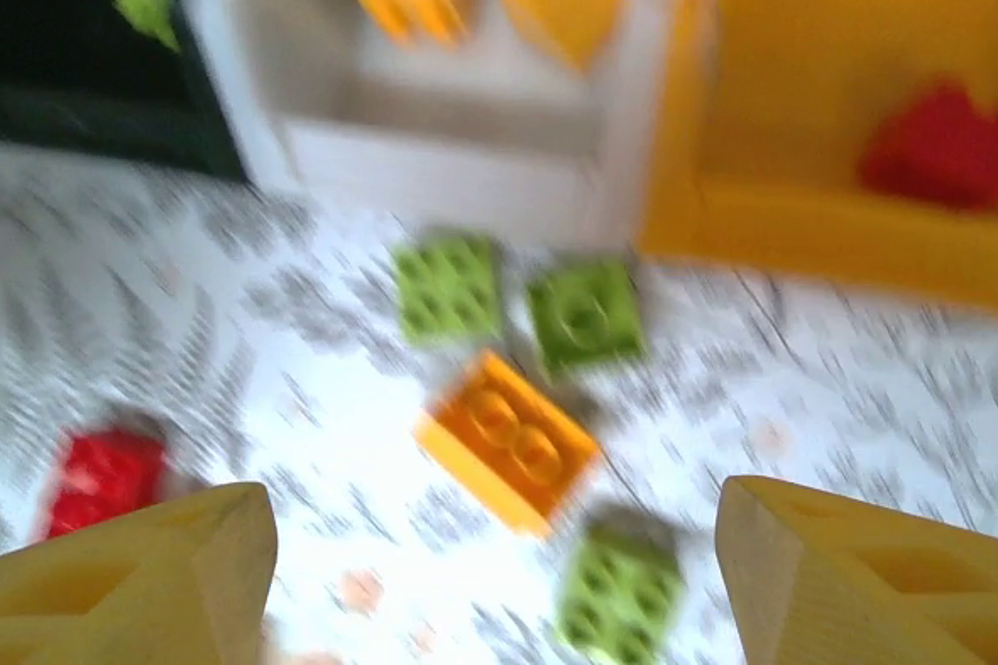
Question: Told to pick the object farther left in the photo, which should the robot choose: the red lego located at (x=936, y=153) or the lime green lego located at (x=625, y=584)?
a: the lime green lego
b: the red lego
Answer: a

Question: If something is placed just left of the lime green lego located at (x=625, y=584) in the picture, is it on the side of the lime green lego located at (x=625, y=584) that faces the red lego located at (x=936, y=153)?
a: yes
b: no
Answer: b

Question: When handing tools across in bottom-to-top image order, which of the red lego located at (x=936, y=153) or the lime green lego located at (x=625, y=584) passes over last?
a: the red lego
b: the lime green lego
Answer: a

